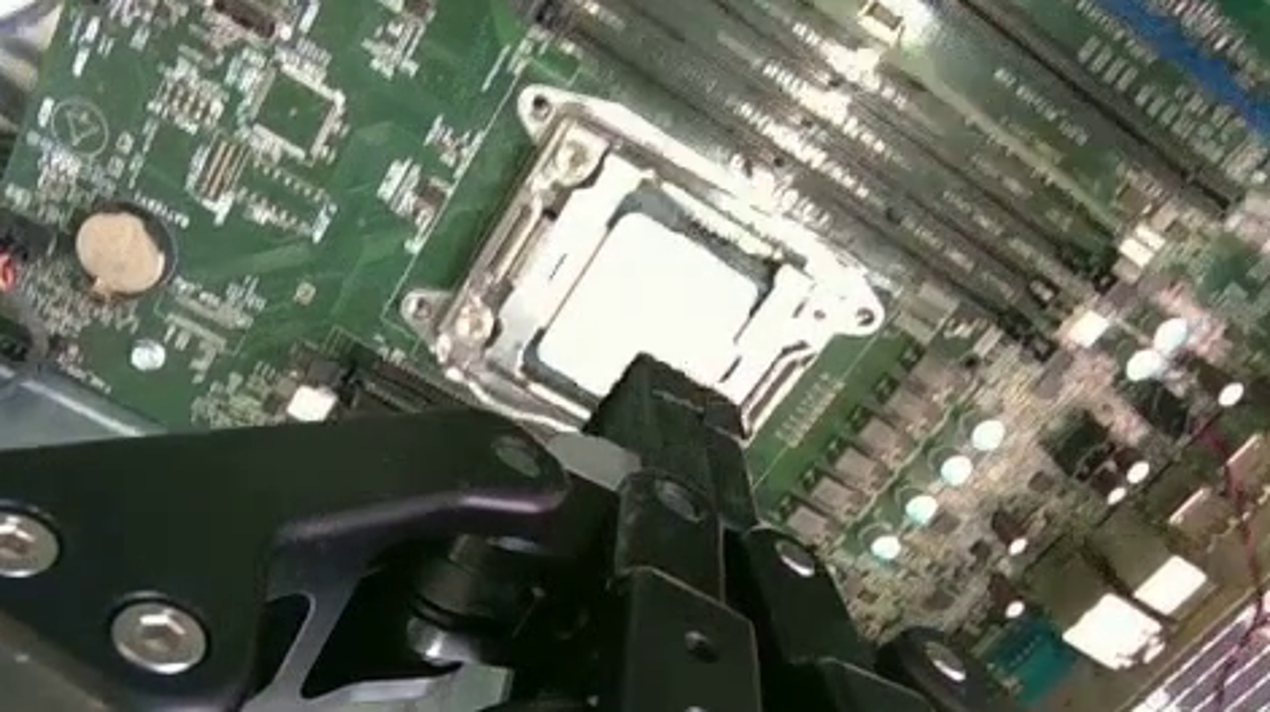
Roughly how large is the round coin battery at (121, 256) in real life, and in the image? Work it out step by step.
True size ≈ 2.0 cm
Edges: (100, 213), (139, 293)
Size in pixels = √((139 − 100)² + (293 − 213)²) = 89 px
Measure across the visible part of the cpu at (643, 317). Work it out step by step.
True size ≈ 4.2 cm
Edges: (577, 278), (723, 365)
Size in pixels = √((723 − 577)² + (365 − 278)²) = 170 px
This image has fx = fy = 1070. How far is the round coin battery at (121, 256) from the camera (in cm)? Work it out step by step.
Distance = focal length × true size ÷ size in pixels = 1070 × 2.0 ÷ 89 = 24.0 cm
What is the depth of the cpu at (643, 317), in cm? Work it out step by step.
Distance = focal length × true size ÷ size in pixels = 1070 × 4.2 ÷ 170 = 26.4 cm
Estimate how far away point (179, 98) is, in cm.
23.8
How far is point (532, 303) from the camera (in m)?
0.258
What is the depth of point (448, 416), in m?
0.115
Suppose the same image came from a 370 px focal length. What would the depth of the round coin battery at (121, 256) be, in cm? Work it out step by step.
Distance = focal length × true size ÷ size in pixels = 370 × 2.0 ÷ 89 = 8.3 cm
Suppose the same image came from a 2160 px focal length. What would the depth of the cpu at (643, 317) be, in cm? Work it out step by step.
Distance = focal length × true size ÷ size in pixels = 2160 × 4.2 ÷ 170 = 53.4 cm
